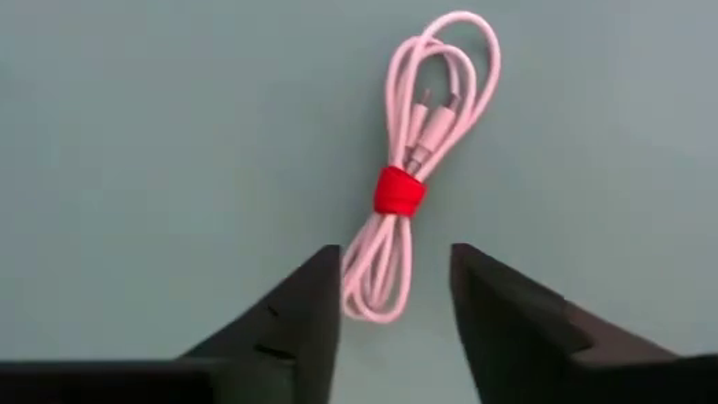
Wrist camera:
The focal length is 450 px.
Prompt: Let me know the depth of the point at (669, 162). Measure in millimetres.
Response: 183 millimetres, roughly.

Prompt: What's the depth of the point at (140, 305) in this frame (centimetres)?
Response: Approximately 20.7 centimetres.

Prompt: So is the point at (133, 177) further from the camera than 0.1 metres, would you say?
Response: Yep

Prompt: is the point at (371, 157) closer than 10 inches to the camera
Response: Yep

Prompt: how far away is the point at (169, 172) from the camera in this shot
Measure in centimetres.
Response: 20.3 centimetres.

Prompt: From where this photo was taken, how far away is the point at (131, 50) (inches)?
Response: I'd estimate 8.0 inches.

